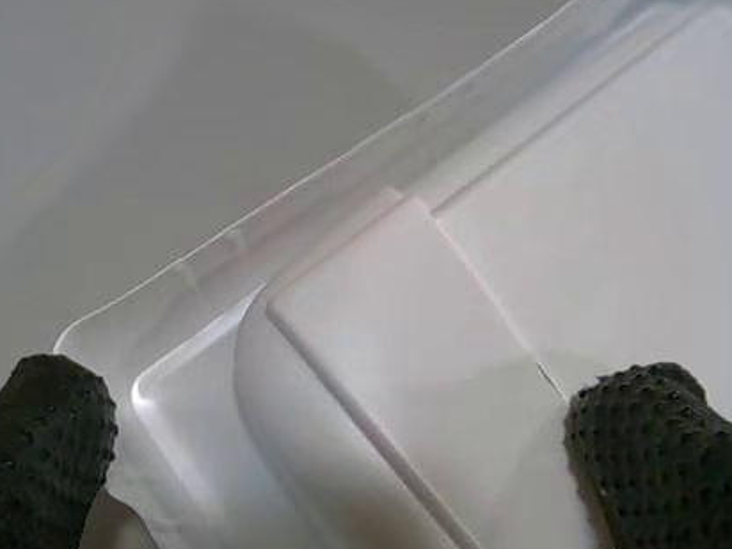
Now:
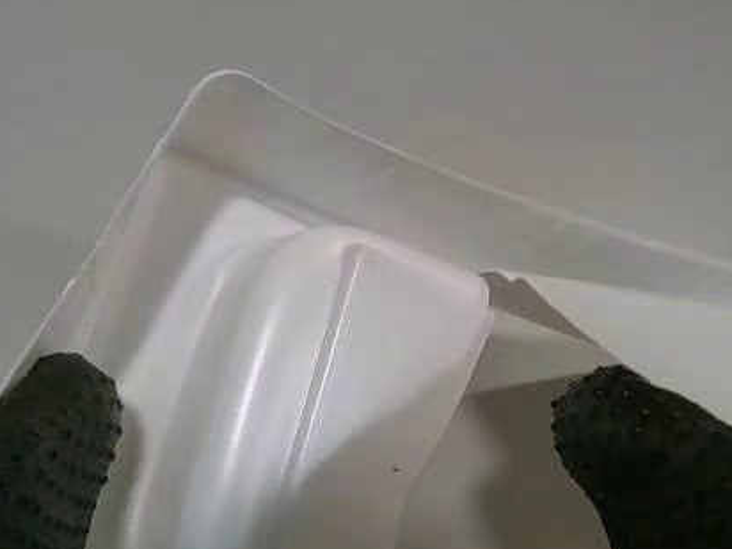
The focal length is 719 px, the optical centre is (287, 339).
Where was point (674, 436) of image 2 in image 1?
on the gripper
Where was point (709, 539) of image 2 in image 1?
on the gripper
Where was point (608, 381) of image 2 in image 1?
on the gripper
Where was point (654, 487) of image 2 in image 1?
on the gripper
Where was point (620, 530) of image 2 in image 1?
on the gripper
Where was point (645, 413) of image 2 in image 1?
on the gripper
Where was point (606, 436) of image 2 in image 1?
on the gripper
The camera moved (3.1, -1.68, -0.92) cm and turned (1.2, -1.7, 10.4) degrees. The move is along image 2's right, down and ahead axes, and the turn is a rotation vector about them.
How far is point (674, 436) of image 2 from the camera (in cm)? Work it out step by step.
In image 1: it moves with the camera, so can't triangulate
Depth: about 7.8 cm
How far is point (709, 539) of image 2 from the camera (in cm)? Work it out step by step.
In image 1: it moves with the camera, so can't triangulate
Depth: about 7.1 cm
